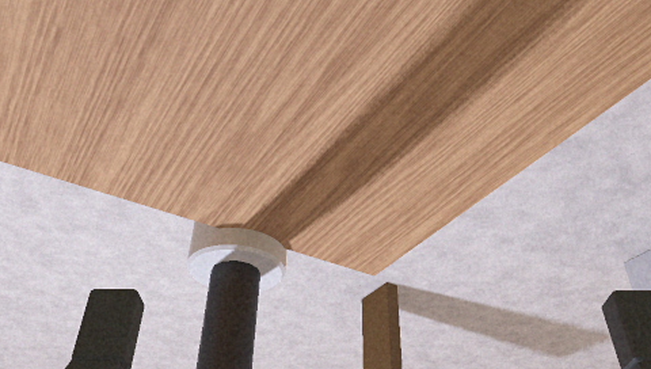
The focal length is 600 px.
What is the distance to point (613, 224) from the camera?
165.8cm

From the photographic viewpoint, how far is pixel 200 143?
441 mm

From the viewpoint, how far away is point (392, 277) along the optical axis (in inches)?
75.85

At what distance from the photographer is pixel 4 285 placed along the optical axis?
2.019 meters

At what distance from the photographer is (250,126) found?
426 mm

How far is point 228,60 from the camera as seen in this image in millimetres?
376

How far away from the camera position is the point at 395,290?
194.5 cm
